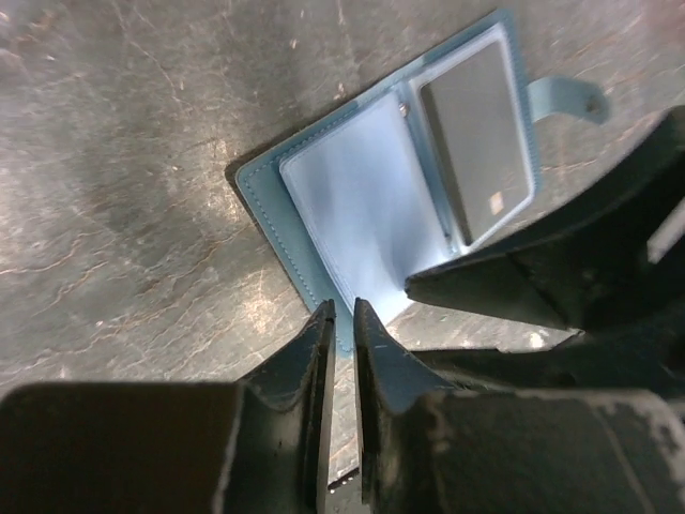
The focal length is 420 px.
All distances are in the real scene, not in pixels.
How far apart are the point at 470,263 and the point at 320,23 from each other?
109mm

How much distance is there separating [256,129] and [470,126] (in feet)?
0.351

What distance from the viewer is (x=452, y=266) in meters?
0.173

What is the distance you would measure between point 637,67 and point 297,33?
0.817ft

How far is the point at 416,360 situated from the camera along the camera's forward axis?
0.304 feet

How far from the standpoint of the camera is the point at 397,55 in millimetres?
180

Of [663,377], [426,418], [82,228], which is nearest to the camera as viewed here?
[426,418]

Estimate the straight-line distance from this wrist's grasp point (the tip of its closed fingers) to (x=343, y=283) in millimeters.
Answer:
39

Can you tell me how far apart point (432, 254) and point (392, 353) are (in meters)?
0.122

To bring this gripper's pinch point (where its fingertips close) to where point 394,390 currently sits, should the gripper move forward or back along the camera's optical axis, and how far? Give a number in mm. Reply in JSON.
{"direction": "back", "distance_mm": 75}

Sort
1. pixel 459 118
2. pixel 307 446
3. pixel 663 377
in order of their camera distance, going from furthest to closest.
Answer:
pixel 459 118 → pixel 663 377 → pixel 307 446

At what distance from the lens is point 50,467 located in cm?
3.1

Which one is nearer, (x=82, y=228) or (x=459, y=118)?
(x=82, y=228)

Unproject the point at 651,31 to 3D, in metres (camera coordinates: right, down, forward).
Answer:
(0.200, -0.150, 0.275)

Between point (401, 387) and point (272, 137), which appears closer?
point (401, 387)

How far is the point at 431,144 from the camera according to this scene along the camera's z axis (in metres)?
0.193

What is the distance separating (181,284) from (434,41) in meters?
0.151

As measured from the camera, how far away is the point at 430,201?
0.202 meters

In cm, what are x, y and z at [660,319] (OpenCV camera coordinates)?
(7.1, 1.4, 9.5)

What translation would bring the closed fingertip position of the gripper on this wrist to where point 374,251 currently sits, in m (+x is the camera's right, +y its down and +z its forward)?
(0.013, -0.023, 0.043)

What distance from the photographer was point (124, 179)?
13.8 cm

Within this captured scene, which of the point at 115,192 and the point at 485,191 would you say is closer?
the point at 115,192

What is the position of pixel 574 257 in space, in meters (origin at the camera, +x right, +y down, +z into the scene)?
(0.078, 0.000, 0.144)

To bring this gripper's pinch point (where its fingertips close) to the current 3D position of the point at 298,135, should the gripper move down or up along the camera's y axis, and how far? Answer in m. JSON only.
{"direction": "up", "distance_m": 0.067}

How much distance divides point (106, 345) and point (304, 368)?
0.100m

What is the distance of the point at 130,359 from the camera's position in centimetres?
15.5

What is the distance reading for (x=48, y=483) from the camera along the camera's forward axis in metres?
0.030
